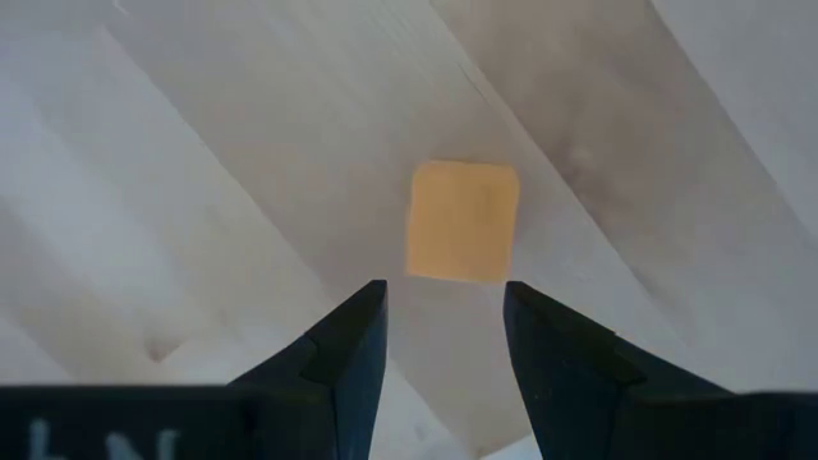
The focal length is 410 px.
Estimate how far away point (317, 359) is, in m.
0.063
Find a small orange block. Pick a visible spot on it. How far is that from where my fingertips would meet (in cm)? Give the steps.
Where the fingertips would meet: pixel (446, 298), depth ≈ 10.9 cm
Small orange block: pixel (463, 220), depth ≈ 11.8 cm
Ahead = object depth - fingertip depth = 11.8 - 10.9 = 0.9 cm
Right of the fingertips ≈ 0.6 cm
Down from the fingertips ≈ -2.1 cm
Distance = √(ahead² + right² + down²) = √(0.9² + 0.6² + (-2.1)²) = 2.4 cm
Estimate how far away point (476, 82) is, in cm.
13.5
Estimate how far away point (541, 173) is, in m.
0.139
